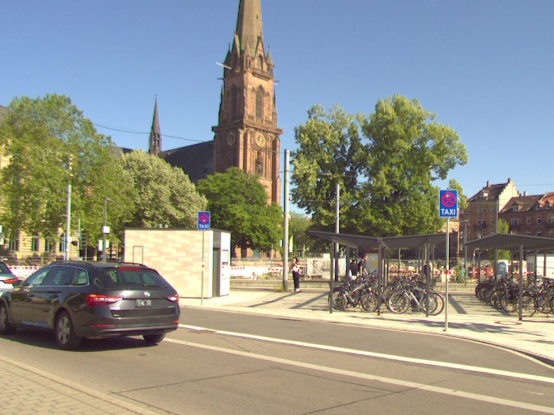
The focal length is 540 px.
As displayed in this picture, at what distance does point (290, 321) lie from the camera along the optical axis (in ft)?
46.6

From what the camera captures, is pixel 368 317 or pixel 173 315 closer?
pixel 173 315

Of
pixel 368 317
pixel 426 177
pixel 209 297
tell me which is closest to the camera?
pixel 368 317

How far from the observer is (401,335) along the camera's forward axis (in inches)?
443

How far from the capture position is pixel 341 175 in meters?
62.5

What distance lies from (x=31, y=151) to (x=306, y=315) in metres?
57.8

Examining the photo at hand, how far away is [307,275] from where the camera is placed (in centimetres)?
4796

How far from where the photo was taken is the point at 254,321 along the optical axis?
14.3m

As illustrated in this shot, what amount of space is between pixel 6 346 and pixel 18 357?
129 cm

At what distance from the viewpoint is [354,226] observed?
2504 inches

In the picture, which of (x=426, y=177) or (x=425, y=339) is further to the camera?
(x=426, y=177)

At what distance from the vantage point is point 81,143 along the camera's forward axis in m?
67.6

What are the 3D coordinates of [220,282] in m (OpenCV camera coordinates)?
(-2.43, 3.23, 23.88)

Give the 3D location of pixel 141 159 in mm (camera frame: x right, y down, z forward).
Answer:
(-18219, -6207, 76689)

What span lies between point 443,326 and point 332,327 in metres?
3.05

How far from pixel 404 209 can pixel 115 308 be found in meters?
63.1

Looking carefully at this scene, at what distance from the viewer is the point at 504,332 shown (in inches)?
488

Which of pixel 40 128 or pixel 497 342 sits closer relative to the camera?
pixel 497 342

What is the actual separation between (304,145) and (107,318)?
2117 inches

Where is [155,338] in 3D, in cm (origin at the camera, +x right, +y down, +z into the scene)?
(-225, 239, 1023)

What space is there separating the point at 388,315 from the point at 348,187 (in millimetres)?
49872

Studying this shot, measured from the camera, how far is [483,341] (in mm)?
10089

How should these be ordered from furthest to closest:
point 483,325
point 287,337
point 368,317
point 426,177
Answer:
point 426,177 → point 368,317 → point 483,325 → point 287,337
